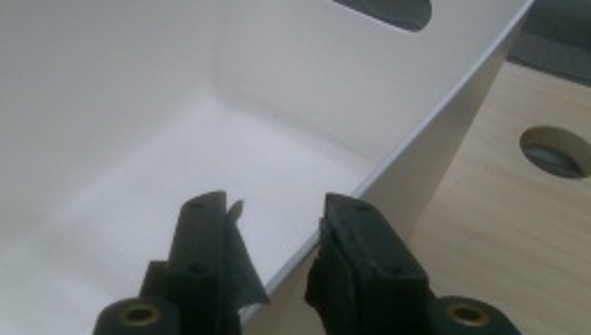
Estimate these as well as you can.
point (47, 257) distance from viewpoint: 0.254 m
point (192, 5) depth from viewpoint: 0.310 m
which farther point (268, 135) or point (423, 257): point (268, 135)
